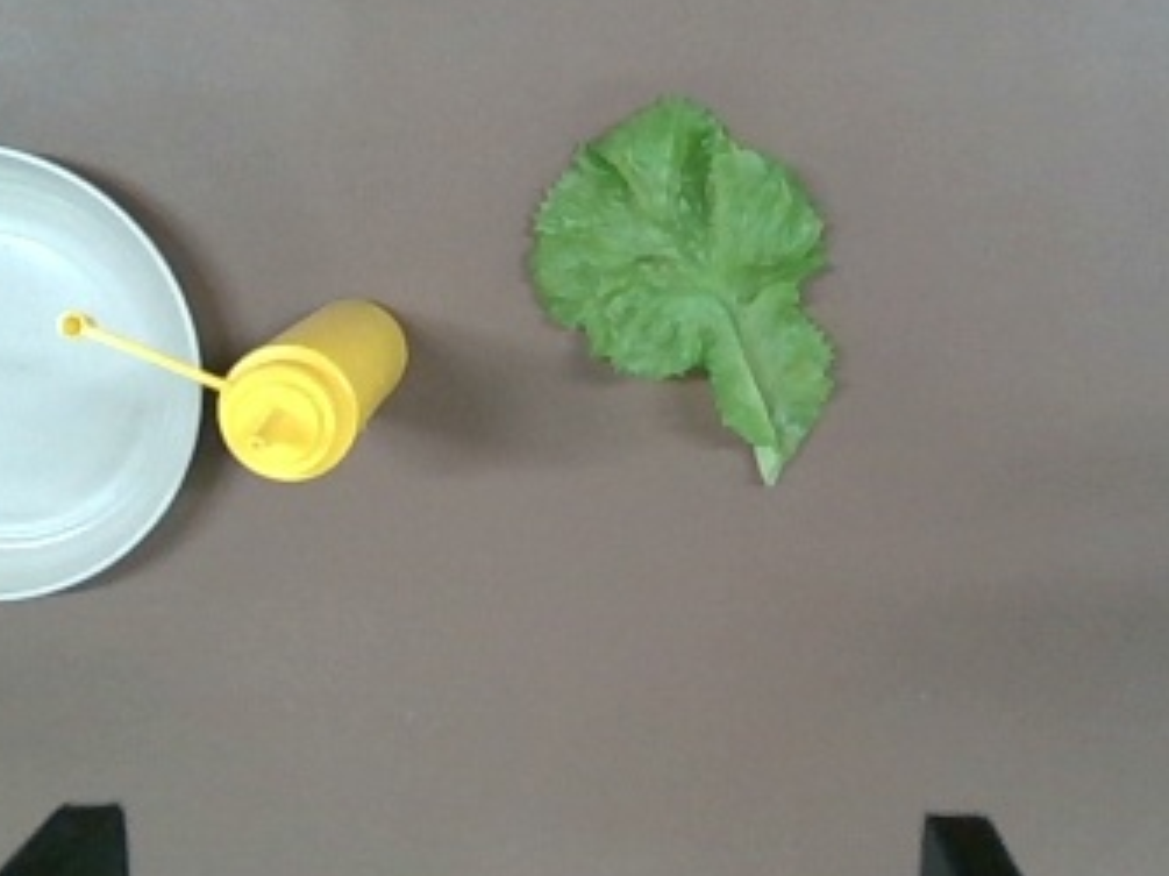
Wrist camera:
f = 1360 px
The lettuce leaf at <675, 235> is approximately 0.141 metres in width.
